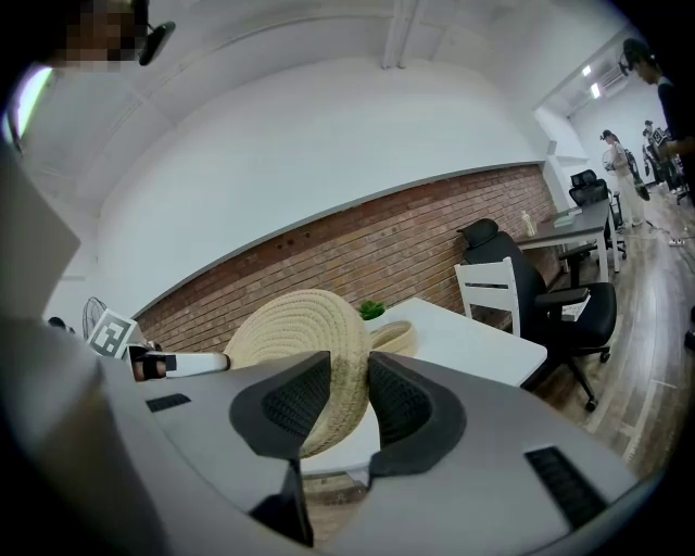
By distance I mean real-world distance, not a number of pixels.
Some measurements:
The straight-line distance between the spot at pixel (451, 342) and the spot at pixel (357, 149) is 45.7 inches.
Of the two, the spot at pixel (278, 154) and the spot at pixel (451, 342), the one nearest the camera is the spot at pixel (451, 342).
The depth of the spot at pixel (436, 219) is 42.4 inches.
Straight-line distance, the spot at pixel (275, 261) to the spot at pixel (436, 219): 45.3 inches.
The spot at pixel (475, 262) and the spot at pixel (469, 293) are 7.5 inches apart.
